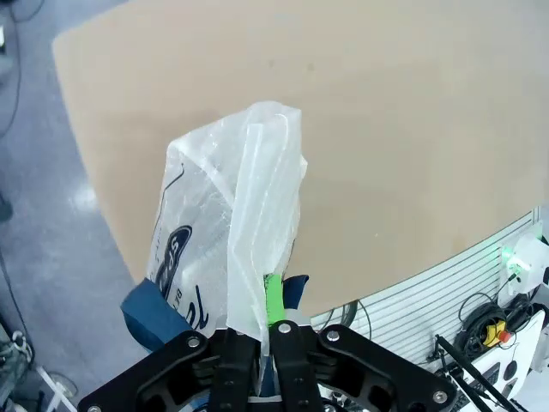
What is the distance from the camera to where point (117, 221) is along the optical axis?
452 mm

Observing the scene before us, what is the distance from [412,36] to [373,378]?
53.5 cm

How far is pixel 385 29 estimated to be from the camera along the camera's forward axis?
42.8cm

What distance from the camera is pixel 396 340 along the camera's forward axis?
0.792 metres

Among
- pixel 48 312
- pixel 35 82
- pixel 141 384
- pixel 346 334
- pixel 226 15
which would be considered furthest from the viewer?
pixel 48 312

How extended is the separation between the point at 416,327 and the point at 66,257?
1642 mm

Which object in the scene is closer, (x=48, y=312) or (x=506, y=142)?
(x=506, y=142)

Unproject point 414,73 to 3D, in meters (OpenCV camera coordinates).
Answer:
(0.237, -0.231, 0.454)

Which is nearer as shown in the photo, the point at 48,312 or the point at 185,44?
the point at 185,44

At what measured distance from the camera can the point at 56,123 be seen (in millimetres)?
1206

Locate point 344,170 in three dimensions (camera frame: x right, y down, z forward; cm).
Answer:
(11.1, -6.3, 48.2)

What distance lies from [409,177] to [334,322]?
1.342 feet

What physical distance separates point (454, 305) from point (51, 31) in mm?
2042

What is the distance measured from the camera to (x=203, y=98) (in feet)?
1.390

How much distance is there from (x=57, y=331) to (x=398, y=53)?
84.95 inches

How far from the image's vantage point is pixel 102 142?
16.43 inches

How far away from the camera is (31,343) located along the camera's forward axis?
4.994 feet

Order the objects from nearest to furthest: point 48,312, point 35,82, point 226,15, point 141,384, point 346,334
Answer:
1. point 141,384
2. point 346,334
3. point 226,15
4. point 35,82
5. point 48,312

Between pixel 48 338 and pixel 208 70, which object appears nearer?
pixel 208 70

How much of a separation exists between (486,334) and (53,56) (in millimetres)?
1339

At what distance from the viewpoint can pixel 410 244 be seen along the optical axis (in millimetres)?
538

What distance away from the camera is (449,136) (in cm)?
49.3

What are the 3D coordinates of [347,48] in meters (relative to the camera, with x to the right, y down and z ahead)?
(0.114, -0.252, 0.431)
